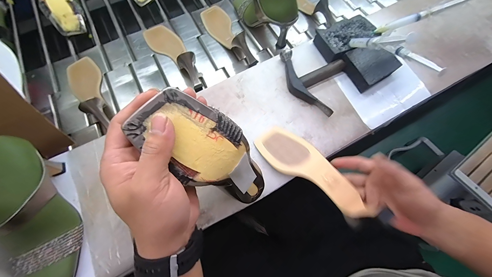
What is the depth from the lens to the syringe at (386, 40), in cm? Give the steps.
Edge pixels: (349, 45), (415, 38)
Real size across the view: about 11.7 cm
Size in the image = sqrt((415 - 349)^2 + (45 - 38)^2) = 66 px
Focal length: about 210 px
Distance = focal length * real size / size in the image = 210 * 11.7 / 66 = 37.2 cm
